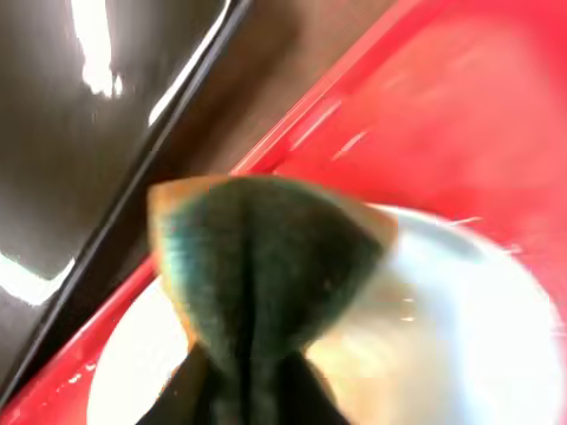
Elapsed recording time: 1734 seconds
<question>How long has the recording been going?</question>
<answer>The recording has been going for 1734 seconds.</answer>
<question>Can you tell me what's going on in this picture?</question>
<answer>A gripper holds a bent, dark green and tan sponge-like piece over a white plate with a brownish smear, with a red surface beneath and a shiny black object at the upper left.</answer>
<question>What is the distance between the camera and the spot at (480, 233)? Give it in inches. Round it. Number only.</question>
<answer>7</answer>
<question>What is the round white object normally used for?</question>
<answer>serving food</answer>
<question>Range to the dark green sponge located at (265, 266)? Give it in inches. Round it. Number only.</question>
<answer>3</answer>
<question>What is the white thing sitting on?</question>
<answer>It is sitting on a shiny red surface that looks like a tray.</answer>
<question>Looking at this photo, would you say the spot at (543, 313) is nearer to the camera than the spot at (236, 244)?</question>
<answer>No</answer>
